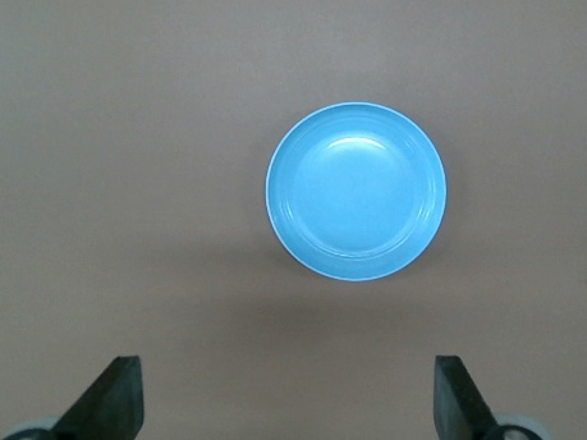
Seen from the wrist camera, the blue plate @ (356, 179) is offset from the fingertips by 0.049 m to the right.
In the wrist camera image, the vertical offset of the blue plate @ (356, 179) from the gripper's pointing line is 0.027 m up.
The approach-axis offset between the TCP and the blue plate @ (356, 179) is 0.399 m.
